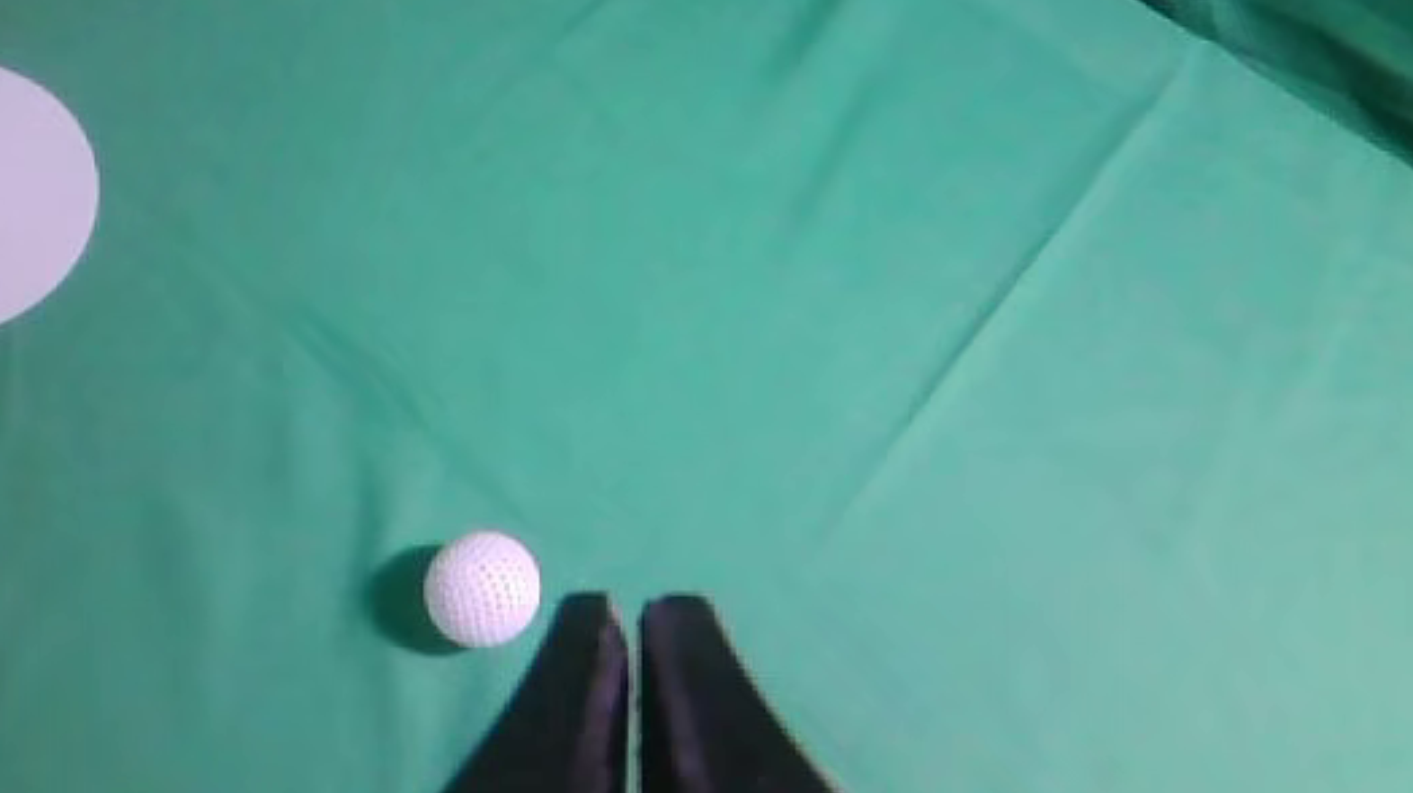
1. Would tapping the ball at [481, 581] from the left move it closer to the middle of the image?
[a] no [b] yes
[b]
2. Moving sideways, through which edge could the ball leave the frame only after the longer trip: right or left?
[a] right [b] left
[a]
